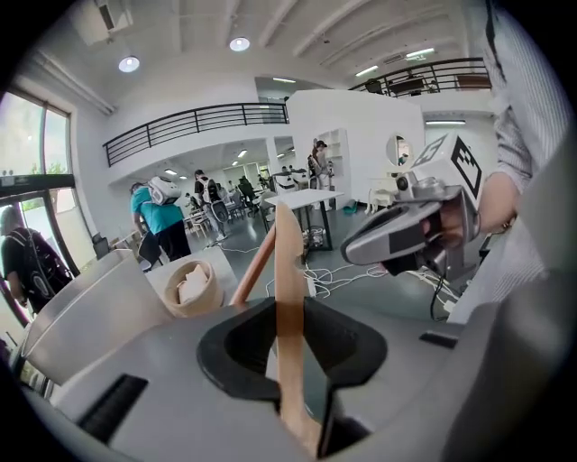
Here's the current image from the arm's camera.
How far off is the point at 233,258 from the point at 324,235? (in feet) Spell it out. Five feet.
Am I right that the point at 324,235 is closer to the camera than the point at 161,228, or not? No.
How far back from the lens is the point at 381,164? (in feet) Spell it out. Eight feet.
